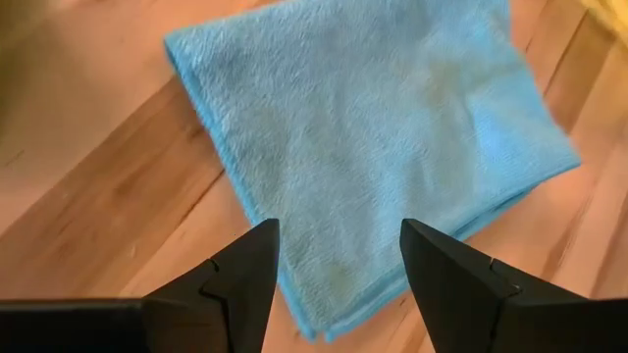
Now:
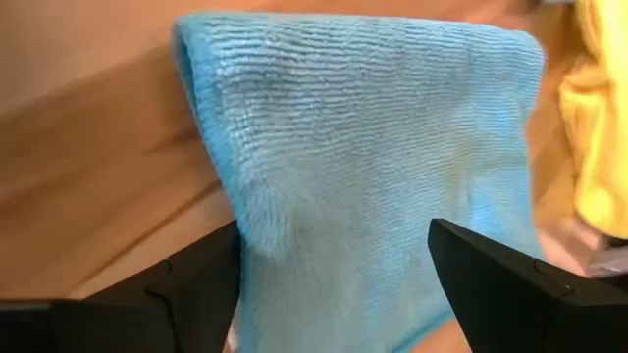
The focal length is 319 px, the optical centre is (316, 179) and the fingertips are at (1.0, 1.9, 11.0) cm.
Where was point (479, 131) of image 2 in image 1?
[457, 52]
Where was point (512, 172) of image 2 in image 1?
[511, 78]
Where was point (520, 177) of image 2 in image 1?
[521, 81]
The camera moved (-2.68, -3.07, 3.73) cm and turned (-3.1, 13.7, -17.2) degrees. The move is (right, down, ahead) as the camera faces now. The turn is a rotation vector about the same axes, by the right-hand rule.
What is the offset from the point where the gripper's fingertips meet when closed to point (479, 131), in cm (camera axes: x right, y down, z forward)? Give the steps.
Match in image 1: (457, 52)
Lens distortion: small
Corrected for the turn = (457, 52) rotated by (3.1, -13.7, 17.2) degrees = (407, 77)
Shift in x = 407 − 479 = -72 px
Pixels from centre = 407 − 316 = 91 px
Depth = (focal length × move right − pixels from centre × move ahead) ÷ shift = (319 × (-2.68) − 91 × 3.73) ÷ (-72) = (-854.92 − 339.43) ÷ (-72) = -1194.35 ÷ (-72) = 16.6 cm
Right of the camera = (x − centre x) × depth ÷ focal length = (479 − 316) × 16.6 ÷ 319 = 8.5 cm
Down from the camera = (y − centre y) × depth ÷ focal length = (131 − 179) × 16.6 ÷ 319 = -2.5 cm
From the fingertips = (right, down, depth) − fingertips = (8.5, -2.5, 16.6) − (1.0, 1.9, 11.0) = (7.5, -4.4, 5.6) cm
Between the fingers? no
